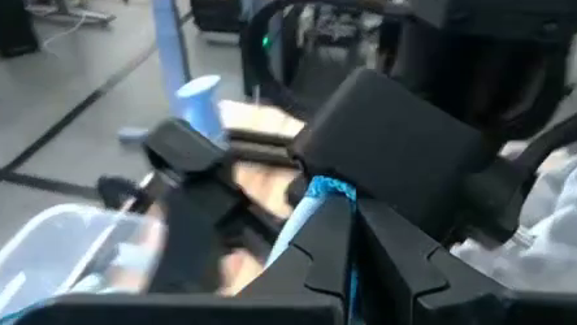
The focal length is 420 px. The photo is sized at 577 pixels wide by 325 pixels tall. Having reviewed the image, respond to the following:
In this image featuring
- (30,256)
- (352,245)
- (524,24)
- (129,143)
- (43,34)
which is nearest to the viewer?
(352,245)

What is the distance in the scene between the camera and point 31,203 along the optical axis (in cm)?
200.9

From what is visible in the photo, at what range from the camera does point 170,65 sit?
1886mm

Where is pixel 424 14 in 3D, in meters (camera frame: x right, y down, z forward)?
(0.050, -0.055, 0.150)

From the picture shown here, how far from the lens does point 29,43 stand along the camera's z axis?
3.17 meters

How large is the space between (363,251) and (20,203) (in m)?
2.29

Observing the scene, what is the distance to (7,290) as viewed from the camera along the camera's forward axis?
459 mm

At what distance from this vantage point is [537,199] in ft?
1.79

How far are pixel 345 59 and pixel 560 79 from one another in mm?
2672

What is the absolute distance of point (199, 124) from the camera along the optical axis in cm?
57.1

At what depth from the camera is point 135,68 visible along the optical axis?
3.00 meters

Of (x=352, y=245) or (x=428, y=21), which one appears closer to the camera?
(x=352, y=245)

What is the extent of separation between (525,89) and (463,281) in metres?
0.13

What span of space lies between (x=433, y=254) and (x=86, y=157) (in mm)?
2436

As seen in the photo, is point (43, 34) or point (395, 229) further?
point (43, 34)

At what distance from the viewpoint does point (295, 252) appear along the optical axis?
2.81 inches

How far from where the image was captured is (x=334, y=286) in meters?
0.06

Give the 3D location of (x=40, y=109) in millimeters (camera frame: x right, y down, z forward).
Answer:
(-1486, -320, 2611)

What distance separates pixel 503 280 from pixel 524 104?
476 mm

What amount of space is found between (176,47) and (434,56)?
1.80m

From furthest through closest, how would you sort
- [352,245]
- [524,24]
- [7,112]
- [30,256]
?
[7,112]
[30,256]
[524,24]
[352,245]

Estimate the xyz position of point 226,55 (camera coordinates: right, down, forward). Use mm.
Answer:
(-447, -788, 3086)
